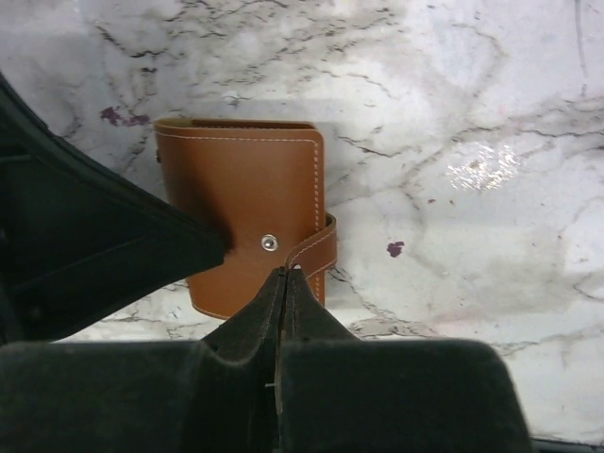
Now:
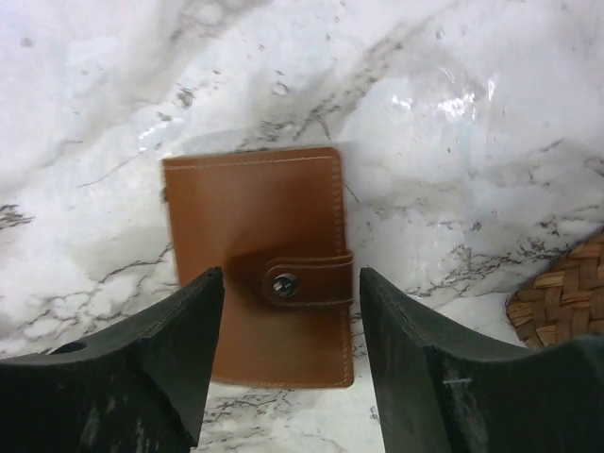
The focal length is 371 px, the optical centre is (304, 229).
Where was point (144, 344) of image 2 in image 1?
on the gripper
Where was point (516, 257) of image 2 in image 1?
out of view
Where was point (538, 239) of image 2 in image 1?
out of view
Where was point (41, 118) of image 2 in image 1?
out of view
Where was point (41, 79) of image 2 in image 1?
out of view
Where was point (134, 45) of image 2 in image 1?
out of view
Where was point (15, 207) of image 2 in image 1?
out of view
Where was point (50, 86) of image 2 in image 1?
out of view
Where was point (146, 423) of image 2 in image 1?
on the gripper
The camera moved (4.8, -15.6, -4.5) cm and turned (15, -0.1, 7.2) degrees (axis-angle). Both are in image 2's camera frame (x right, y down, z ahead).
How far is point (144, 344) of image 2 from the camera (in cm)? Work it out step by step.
Match in image 1: it moves with the camera, so can't triangulate
Depth by eye ≈ 8.0 cm
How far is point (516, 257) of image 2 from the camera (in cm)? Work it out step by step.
Match in image 1: out of view, so can't triangulate
Depth by eye ≈ 16.1 cm
